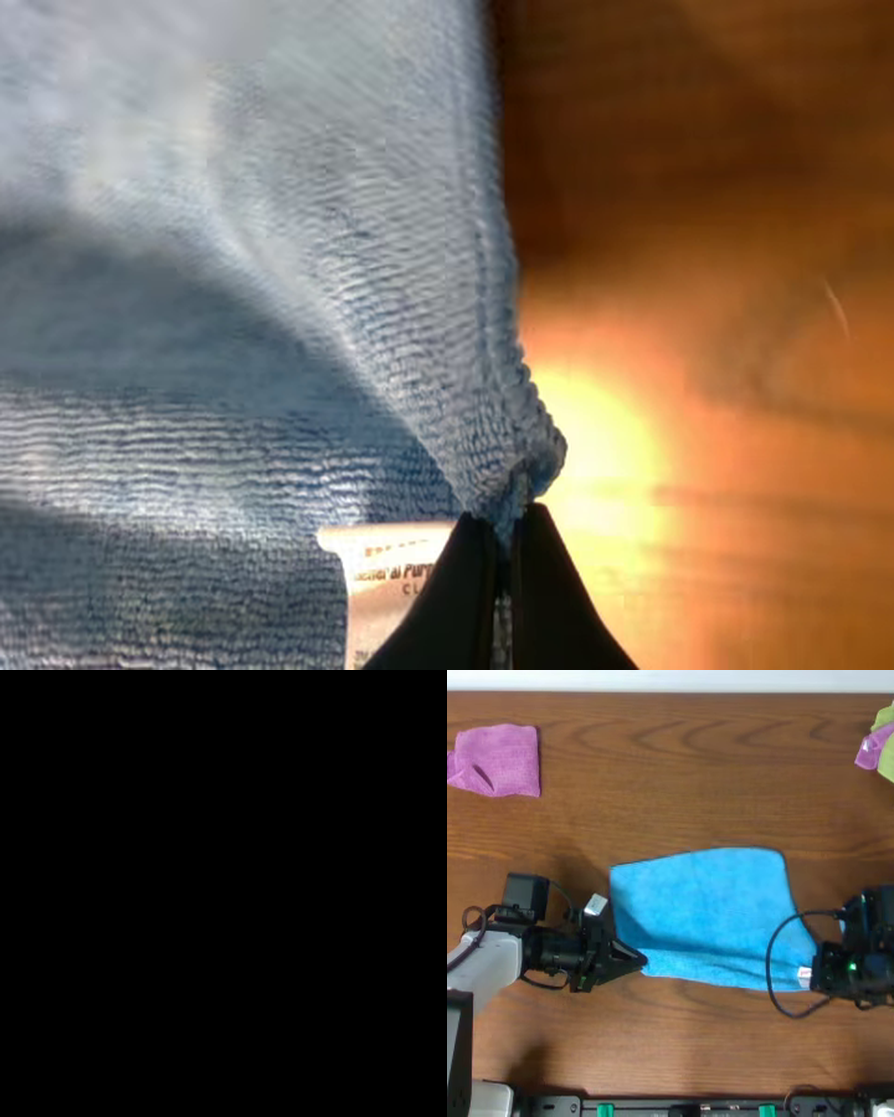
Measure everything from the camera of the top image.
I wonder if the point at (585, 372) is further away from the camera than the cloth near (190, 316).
No
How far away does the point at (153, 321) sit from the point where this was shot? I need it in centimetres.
18.5 centimetres
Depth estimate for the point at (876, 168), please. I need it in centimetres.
11.1 centimetres
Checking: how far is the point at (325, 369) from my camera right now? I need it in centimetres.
16.0 centimetres
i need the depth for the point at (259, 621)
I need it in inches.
5.9 inches
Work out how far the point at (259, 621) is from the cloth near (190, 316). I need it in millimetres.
86 millimetres
